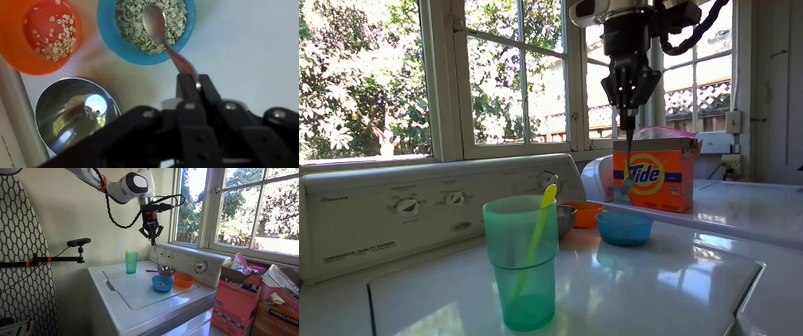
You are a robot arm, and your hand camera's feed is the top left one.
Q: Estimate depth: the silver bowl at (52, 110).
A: It's 15.2 in away.
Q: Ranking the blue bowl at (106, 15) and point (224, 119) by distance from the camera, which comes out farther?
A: The farther one is the blue bowl at (106, 15).
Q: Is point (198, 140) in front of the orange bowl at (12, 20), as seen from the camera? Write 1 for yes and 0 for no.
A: 1
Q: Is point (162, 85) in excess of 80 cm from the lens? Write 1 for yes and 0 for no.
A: 0
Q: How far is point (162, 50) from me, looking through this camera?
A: Its depth is about 14.6 in.
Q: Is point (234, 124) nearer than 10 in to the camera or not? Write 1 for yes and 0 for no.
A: 1
